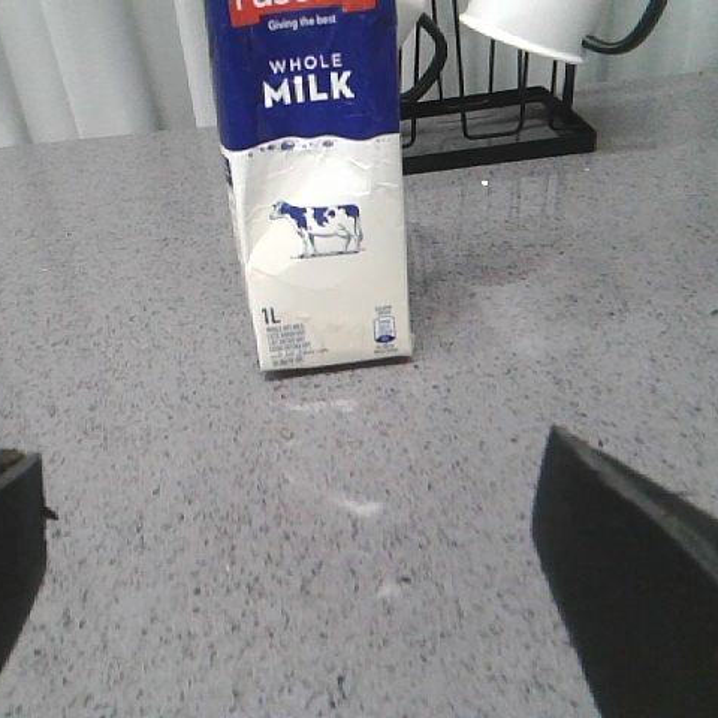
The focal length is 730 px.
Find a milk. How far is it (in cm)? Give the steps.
Pixel: (305, 68)
Edges: (230, 186), (401, 178)
Span in the image = sqrt((401 - 230)^2 + (186 - 178)^2) = 171 px
Physical span: about 7.1 cm
Depth = focal length * physical span / span in the image = 730 * 7.1 / 171 = 30.3 cm
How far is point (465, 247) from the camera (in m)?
0.449
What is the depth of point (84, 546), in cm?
28.4
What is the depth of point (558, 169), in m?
0.528
